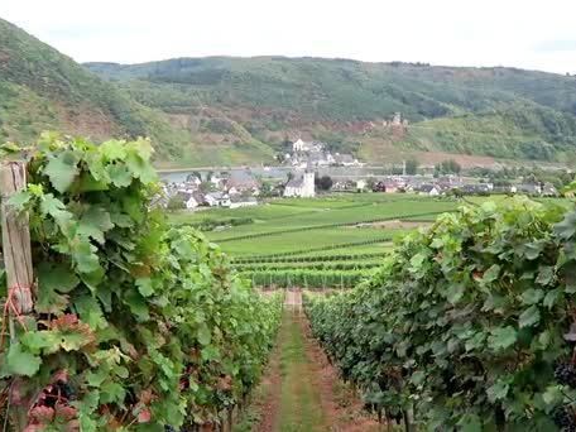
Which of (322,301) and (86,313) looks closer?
(86,313)

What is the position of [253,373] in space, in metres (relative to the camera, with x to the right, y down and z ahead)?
(-0.66, 3.01, 13.27)

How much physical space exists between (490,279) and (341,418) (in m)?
11.5

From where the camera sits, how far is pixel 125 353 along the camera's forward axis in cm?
388

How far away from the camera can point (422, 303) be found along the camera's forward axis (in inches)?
267

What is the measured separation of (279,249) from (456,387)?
55.8 meters

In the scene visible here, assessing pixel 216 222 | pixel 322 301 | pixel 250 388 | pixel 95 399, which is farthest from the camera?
pixel 216 222

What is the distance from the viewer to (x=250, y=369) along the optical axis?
41.9 feet

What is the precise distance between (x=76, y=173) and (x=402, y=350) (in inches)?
200

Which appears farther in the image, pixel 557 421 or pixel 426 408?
pixel 426 408

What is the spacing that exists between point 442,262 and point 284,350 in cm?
2433

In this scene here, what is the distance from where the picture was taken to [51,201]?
2.90 m

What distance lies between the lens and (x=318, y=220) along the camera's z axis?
75.6 metres

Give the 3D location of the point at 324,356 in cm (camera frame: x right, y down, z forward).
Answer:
(142, 557, 2737)

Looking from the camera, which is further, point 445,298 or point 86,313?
point 445,298

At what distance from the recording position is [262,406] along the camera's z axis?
57.8 feet

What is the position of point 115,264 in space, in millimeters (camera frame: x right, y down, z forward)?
(-894, 252, 3599)

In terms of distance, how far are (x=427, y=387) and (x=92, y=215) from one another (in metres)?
4.23

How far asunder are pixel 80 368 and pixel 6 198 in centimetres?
89

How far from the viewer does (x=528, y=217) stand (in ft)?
14.4

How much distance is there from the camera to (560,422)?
3.74 m

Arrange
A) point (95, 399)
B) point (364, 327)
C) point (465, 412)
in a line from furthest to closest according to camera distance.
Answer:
point (364, 327)
point (465, 412)
point (95, 399)

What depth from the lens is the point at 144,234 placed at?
3874 mm
